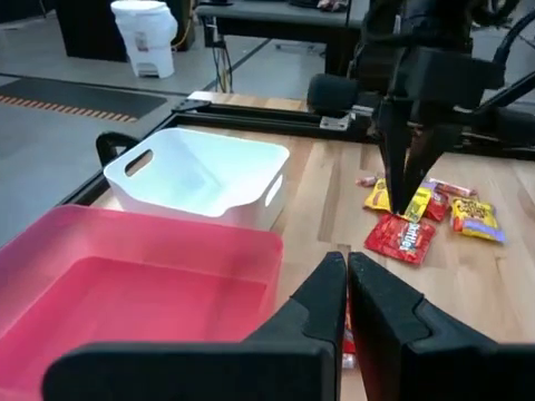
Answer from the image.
The pink basket at pixel (106, 276) is where the yellow packet at pixel (475, 223) has to end up. Which way does it move, left or right?
=> left
The pink basket at pixel (106, 276) is the target. Which way does the red packet at pixel (398, 238) have to move in the image to reach it, right or left?
=> left
Is a 0.1 m forward movement of the gripper going to undershoot the red packet at pixel (398, 238) with the fingertips?
=> yes
Does 0.58 m of forward motion undershoot the pink basket at pixel (106, 276), in terms of where the gripper's fingertips end up?
=> no
